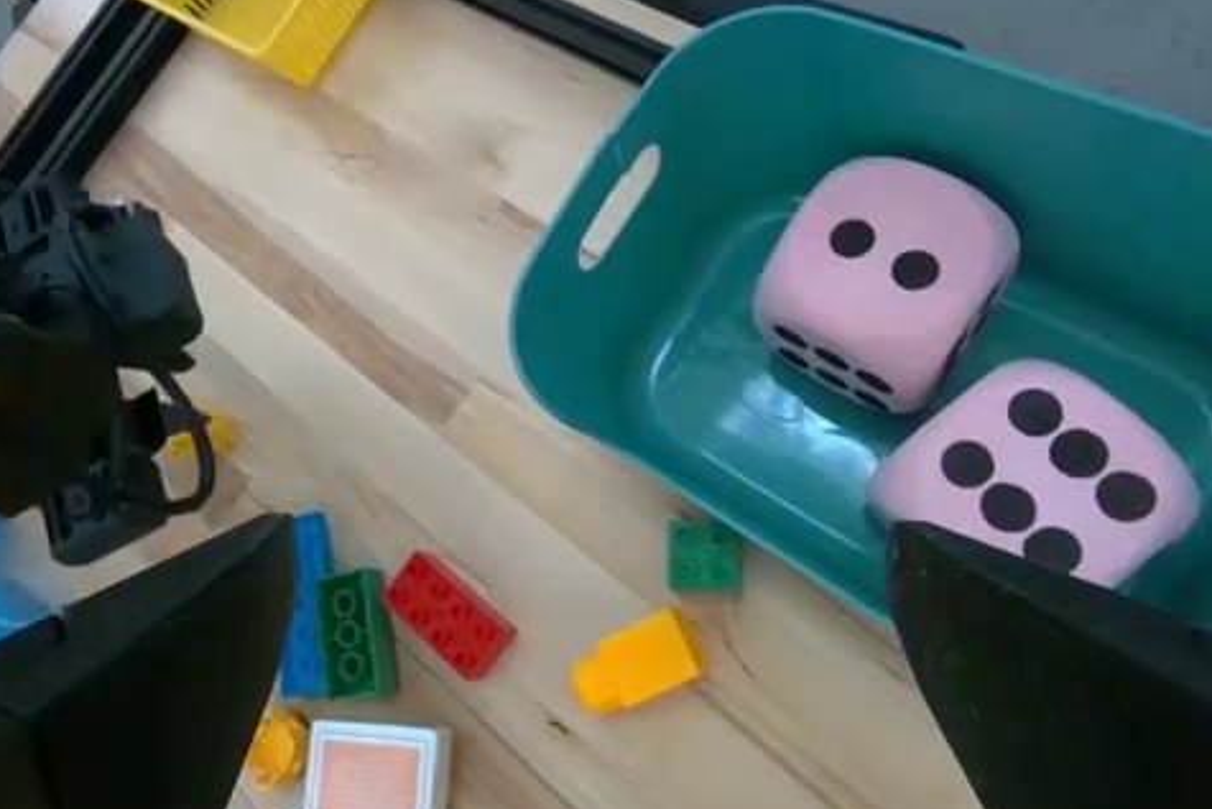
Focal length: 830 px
Input: Would you mind estimating how wide the small yellow block seen at [646, 662] is? (in centimeters)
Output: 3.1 centimeters
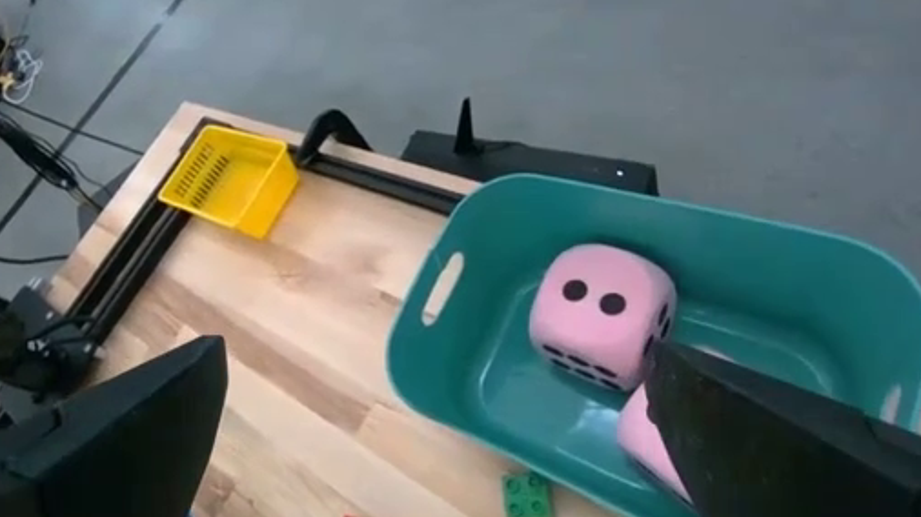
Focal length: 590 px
Input: Would you mind estimating how wide the pink die seen at [605, 301] is? (in centimeters)
Output: 9.0 centimeters
